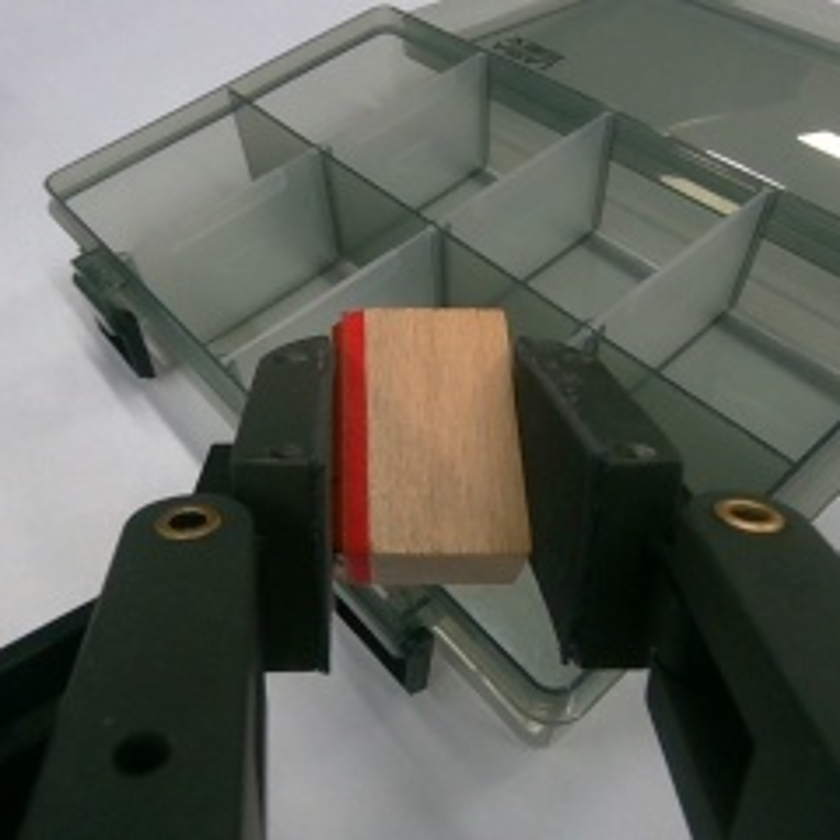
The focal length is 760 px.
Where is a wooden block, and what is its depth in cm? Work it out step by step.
Location: (428, 481)
Edges: (434, 309), (434, 582)
Span in the image = 582 - 309 = 273 px
Actual span: about 3.5 cm
Depth = focal length * actual span / span in the image = 760 * 3.5 / 273 = 9.7 cm
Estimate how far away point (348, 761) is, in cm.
15.4
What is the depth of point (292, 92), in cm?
24.5
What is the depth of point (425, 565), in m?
0.093
